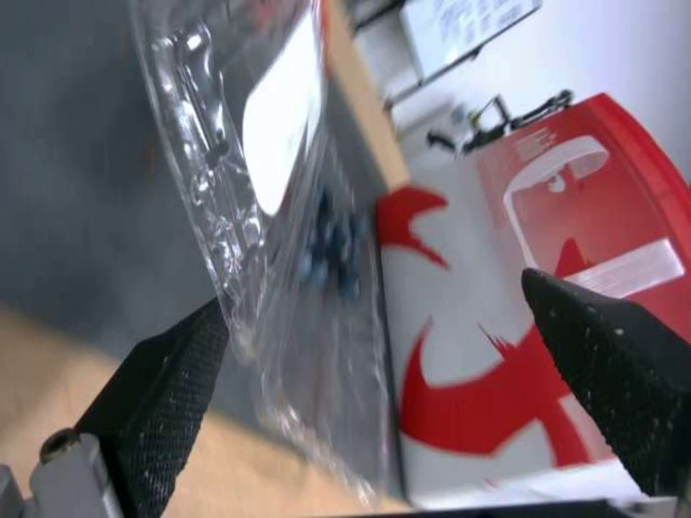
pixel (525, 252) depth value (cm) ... 33.1
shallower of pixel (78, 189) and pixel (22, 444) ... pixel (22, 444)
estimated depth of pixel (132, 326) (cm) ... 12.7
